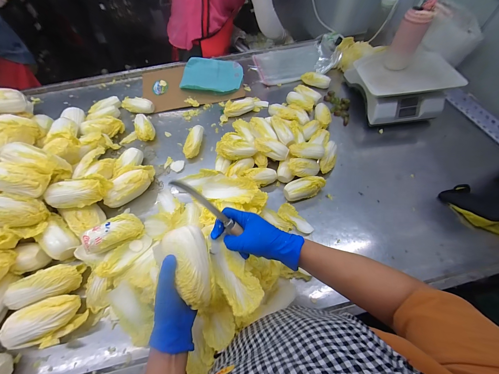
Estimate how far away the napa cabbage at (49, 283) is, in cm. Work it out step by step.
Endpoints: (3, 297), (85, 270)
Physical size ~ 19.9 cm
Size in the image = sqrt((85 - 3)**2 + (297 - 270)**2) = 86 px
Focal length ~ 220 px
Distance from the camera = focal length * physical size / size in the image = 220 * 19.9 / 86 = 50.9 cm
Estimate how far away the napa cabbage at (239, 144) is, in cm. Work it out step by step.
Endpoints: (215, 150), (257, 150)
Physical size ~ 12.7 cm
Size in the image = 257 - 215 = 42 px
Distance from the camera = focal length * physical size / size in the image = 220 * 12.7 / 42 = 66.5 cm
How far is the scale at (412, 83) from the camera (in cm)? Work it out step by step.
Endpoints: (352, 86), (460, 73)
Physical size ~ 37.8 cm
Size in the image = sqrt((460 - 352)**2 + (86 - 73)**2) = 109 px
Distance from the camera = focal length * physical size / size in the image = 220 * 37.8 / 109 = 76.3 cm
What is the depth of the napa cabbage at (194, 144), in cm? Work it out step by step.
Endpoints: (198, 124), (188, 159)
Physical size ~ 12.3 cm
Size in the image = sqrt((198 - 188)**2 + (159 - 124)**2) = 36 px
Distance from the camera = focal length * physical size / size in the image = 220 * 12.3 / 36 = 75.2 cm
